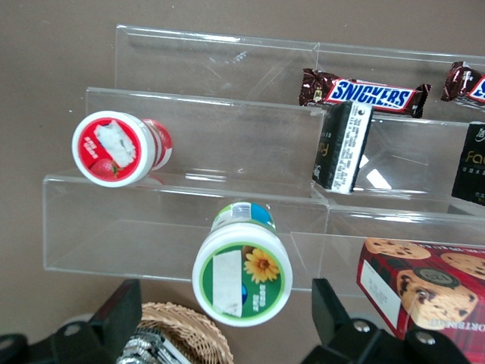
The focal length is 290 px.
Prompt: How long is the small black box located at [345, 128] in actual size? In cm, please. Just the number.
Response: 7.3

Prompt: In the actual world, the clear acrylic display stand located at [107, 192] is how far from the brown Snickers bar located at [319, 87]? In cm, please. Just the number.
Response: 24.1

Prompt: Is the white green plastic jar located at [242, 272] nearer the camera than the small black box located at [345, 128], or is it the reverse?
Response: white green plastic jar

